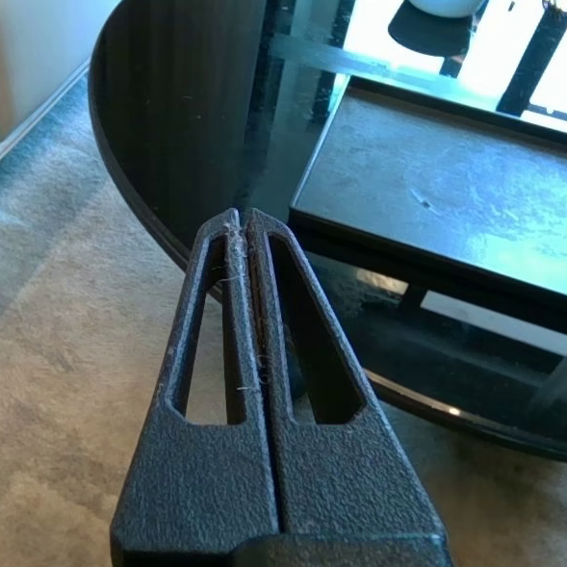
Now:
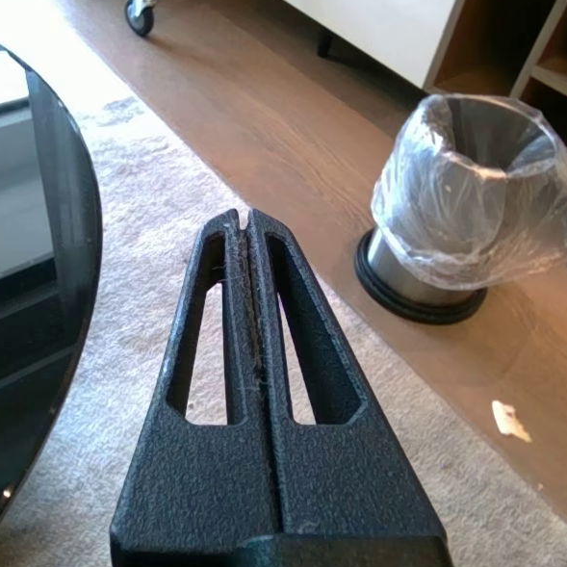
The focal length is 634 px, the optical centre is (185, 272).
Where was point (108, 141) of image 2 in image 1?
hidden
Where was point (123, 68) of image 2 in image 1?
hidden
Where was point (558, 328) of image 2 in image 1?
out of view
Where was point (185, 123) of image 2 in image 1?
hidden
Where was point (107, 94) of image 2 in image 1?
hidden
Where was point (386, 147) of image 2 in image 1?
out of view
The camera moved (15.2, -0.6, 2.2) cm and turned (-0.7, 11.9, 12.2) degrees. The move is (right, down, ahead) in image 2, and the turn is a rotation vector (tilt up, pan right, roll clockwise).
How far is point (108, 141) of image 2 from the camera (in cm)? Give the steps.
In image 1: hidden, so can't triangulate
Depth by eye ≈ 132.5 cm
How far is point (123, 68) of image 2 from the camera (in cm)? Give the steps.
In image 1: hidden, so can't triangulate
Depth by eye ≈ 154.8 cm
